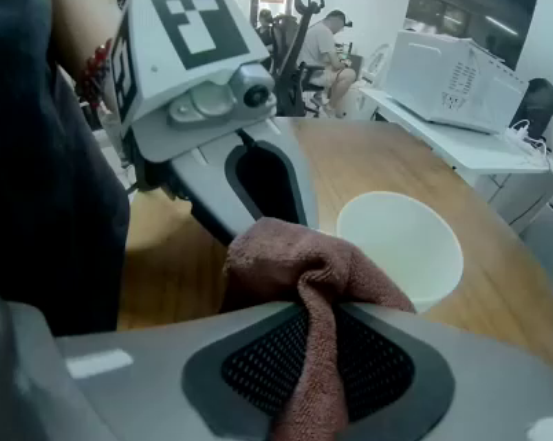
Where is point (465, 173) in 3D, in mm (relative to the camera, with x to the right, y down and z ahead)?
(415, -98, 333)

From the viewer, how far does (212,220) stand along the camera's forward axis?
0.120 meters

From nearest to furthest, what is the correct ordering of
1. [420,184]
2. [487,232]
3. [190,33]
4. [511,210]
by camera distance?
[190,33] < [487,232] < [420,184] < [511,210]

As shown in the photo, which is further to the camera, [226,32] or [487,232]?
[487,232]

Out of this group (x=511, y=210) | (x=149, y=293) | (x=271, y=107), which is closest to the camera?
(x=271, y=107)

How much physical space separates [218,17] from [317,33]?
2233mm

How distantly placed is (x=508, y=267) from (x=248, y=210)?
0.359m

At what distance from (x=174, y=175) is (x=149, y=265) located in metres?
0.138

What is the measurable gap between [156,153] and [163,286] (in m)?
0.140

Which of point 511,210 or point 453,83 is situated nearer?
point 453,83

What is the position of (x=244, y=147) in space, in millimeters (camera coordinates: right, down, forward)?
(-23, -48, 136)

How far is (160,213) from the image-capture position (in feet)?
0.845

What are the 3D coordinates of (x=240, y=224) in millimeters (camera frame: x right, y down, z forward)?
(-21, 3, 124)

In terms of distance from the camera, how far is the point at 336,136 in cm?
42.4

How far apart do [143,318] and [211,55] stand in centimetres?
21.1

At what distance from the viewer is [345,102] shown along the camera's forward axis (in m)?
2.068

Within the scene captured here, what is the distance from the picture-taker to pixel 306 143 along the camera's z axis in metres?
0.396

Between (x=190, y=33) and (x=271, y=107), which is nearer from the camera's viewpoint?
(x=190, y=33)

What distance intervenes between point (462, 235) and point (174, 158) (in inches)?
13.94

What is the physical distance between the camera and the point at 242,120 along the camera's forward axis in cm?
13.5

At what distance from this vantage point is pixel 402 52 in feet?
1.580

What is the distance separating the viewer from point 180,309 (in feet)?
0.591

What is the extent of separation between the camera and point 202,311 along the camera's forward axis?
18.0 centimetres
